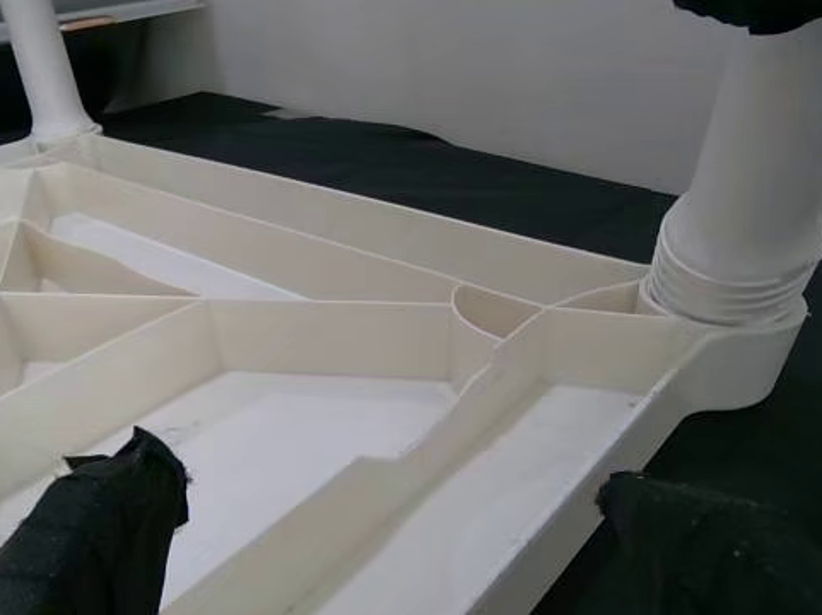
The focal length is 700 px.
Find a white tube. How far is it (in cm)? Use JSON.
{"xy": [744, 243], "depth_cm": 20.6}
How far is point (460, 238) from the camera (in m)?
0.285
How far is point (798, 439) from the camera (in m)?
0.219
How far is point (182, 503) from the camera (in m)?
0.101
